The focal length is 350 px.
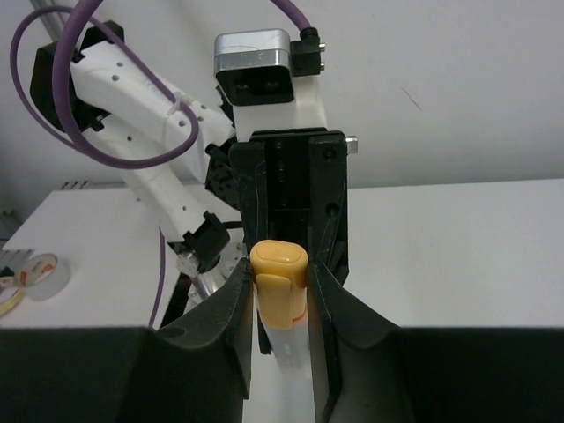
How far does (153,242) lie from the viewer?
0.752m

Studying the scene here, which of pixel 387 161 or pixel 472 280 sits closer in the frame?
pixel 472 280

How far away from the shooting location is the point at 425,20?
24.76 inches

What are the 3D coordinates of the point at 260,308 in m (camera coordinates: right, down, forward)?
(-0.011, 0.040, 0.148)

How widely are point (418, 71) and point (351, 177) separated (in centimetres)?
29.2

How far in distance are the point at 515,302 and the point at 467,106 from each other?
0.415 meters

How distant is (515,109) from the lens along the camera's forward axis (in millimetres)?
723

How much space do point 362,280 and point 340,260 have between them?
1.298 feet

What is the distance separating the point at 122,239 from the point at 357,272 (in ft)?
1.708

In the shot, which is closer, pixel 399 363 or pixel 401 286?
pixel 399 363

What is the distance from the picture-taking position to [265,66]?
17.7 centimetres

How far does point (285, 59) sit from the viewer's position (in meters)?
0.179

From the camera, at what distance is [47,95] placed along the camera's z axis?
381 mm

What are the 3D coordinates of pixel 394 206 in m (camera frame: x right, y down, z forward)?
(0.228, -0.016, 0.732)

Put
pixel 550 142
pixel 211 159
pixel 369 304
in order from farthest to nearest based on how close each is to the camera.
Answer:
pixel 550 142 > pixel 369 304 > pixel 211 159

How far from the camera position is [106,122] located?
421mm

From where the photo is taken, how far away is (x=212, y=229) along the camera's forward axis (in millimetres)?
533
